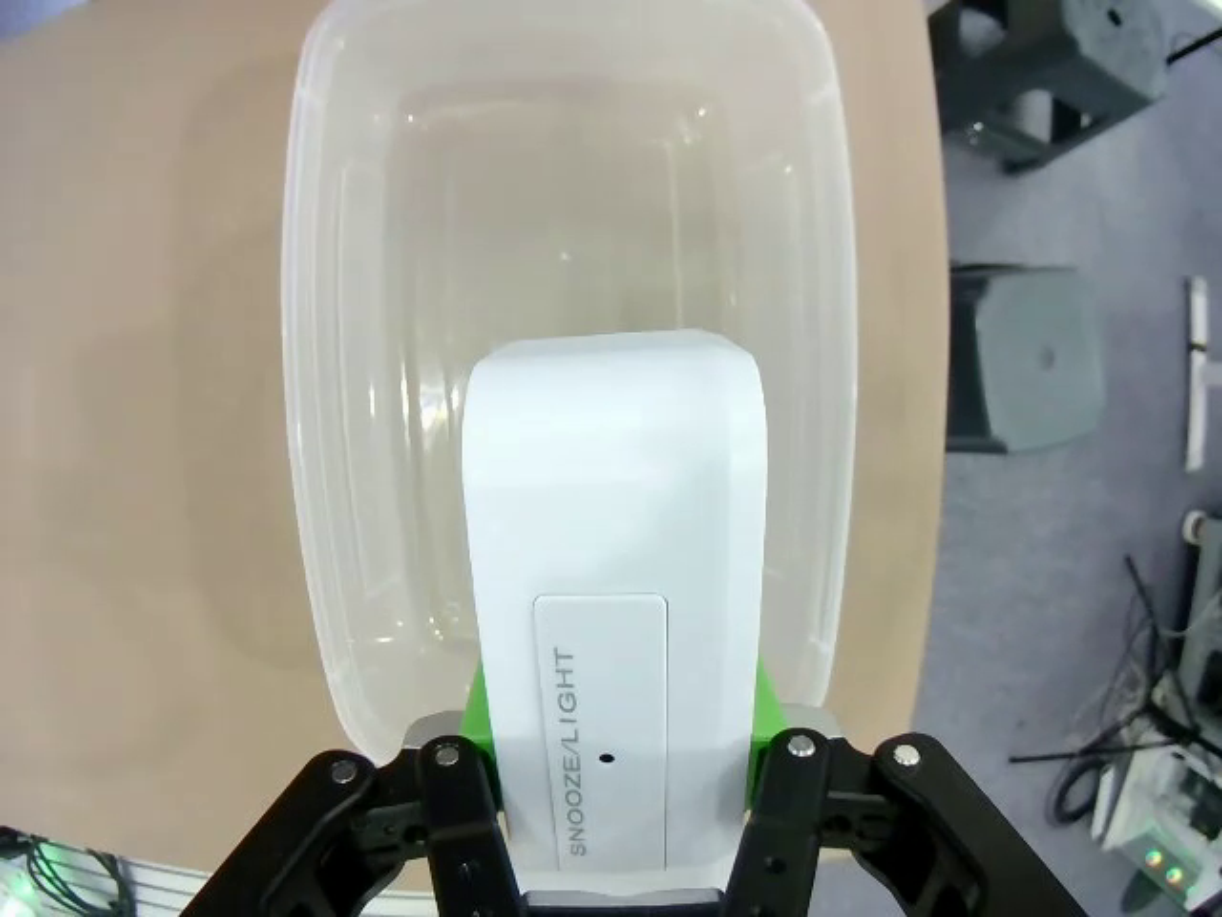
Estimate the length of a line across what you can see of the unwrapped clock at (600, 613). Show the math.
Physical size: about 4.3 cm
Endpoints: (476, 613), (758, 613)
Size in pixels = 758 - 476 = 282 px
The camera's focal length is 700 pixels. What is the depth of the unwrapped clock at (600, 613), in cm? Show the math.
Distance from the camera = focal length * physical size / size in pixels = 700 * 4.3 / 282 = 10.7 cm
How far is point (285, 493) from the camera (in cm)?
34.2
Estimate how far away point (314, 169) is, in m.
0.225
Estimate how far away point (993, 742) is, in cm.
146.2
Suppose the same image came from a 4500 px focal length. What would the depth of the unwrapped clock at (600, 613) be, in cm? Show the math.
Distance from the camera = focal length * physical size / size in pixels = 4500 * 4.3 / 282 = 68.6 cm
